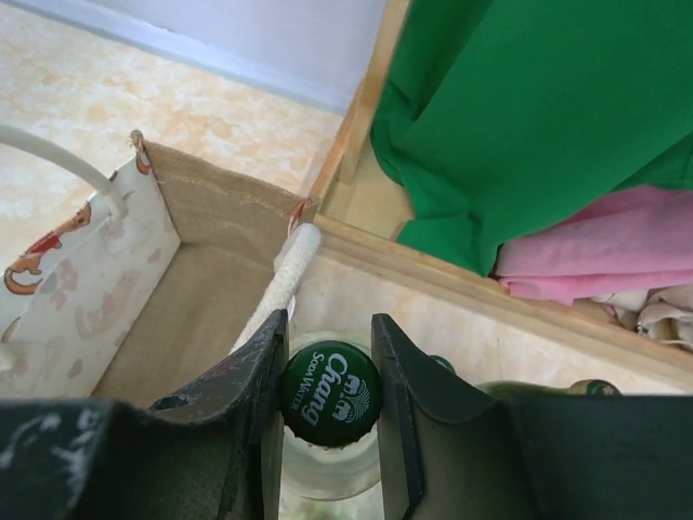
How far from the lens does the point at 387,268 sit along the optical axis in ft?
1.413

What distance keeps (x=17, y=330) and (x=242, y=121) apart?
345 millimetres

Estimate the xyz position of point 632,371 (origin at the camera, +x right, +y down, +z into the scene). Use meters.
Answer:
(0.312, 0.117, 0.457)

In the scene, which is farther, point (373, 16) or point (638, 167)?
point (373, 16)

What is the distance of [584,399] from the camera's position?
0.034m

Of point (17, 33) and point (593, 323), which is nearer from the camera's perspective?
point (593, 323)

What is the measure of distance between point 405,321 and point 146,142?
285 millimetres

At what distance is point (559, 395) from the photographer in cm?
3.4

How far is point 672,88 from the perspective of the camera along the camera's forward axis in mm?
221

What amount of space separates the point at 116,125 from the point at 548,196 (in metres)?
0.451

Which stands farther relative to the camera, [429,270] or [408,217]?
[408,217]

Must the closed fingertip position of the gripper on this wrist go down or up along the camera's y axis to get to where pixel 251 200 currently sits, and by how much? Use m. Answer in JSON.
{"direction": "up", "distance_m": 0.064}

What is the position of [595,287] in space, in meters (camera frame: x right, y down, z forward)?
(0.200, 0.019, 0.339)

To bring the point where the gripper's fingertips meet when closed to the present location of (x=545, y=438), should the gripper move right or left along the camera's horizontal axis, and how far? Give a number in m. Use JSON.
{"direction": "right", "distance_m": 0.019}

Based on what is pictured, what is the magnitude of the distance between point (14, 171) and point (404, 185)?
406 mm

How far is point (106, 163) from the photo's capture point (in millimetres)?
449

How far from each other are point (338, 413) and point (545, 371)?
0.402 metres

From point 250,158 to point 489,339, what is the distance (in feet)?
1.090

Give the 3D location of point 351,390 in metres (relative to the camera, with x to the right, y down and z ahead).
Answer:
(0.001, 0.033, 0.111)

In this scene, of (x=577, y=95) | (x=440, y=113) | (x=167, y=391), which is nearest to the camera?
(x=577, y=95)

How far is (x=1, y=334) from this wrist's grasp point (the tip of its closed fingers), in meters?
0.206

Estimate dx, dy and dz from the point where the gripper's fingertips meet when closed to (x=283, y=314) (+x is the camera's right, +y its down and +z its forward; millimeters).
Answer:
(-17, -3, -8)

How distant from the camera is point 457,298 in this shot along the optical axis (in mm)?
440

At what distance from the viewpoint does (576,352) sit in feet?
1.503

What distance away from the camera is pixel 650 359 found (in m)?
0.428

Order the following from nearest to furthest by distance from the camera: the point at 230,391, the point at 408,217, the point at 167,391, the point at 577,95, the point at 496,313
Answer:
the point at 230,391 → the point at 577,95 → the point at 167,391 → the point at 496,313 → the point at 408,217

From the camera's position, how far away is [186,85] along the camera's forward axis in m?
0.517
